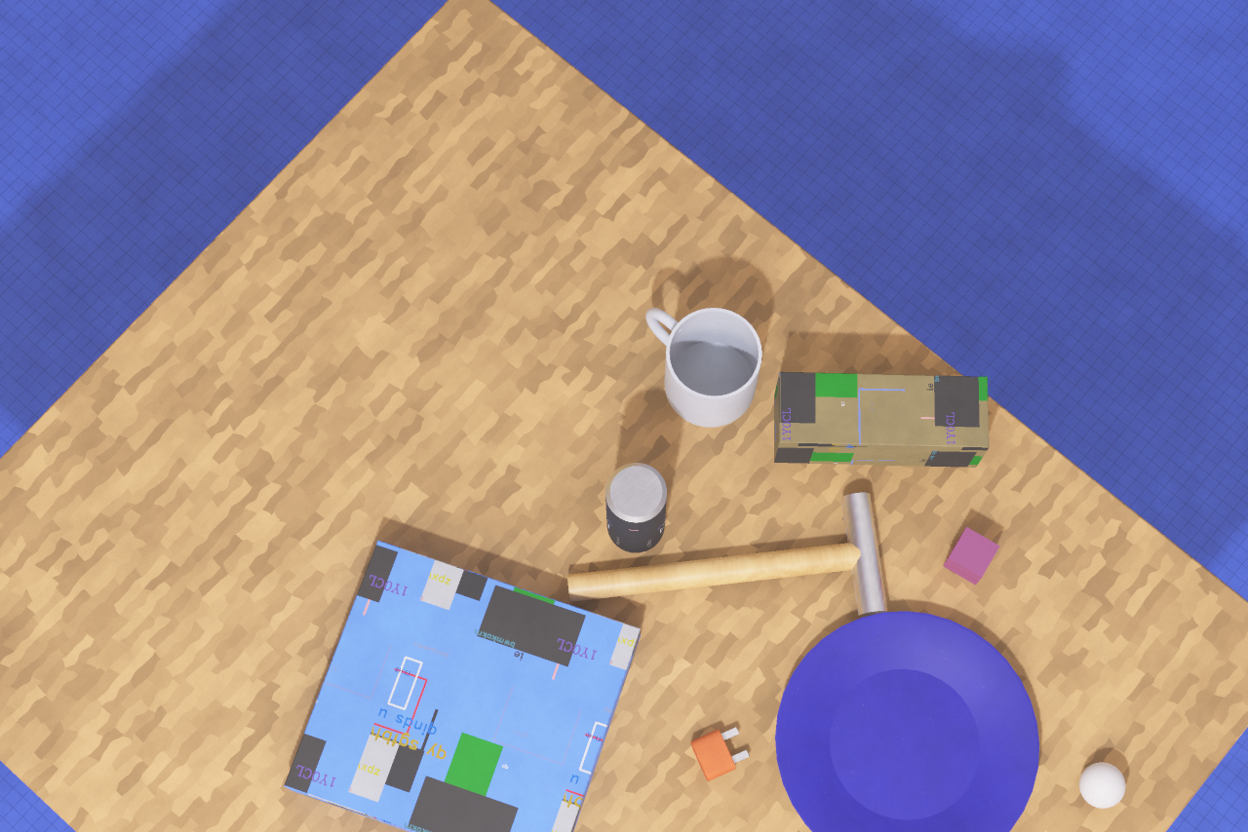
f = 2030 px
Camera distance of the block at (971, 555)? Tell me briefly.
Looks like 1.83 metres.
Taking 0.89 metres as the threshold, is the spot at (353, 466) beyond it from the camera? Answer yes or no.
Yes.
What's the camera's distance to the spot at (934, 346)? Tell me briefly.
I'd say 2.79 metres.
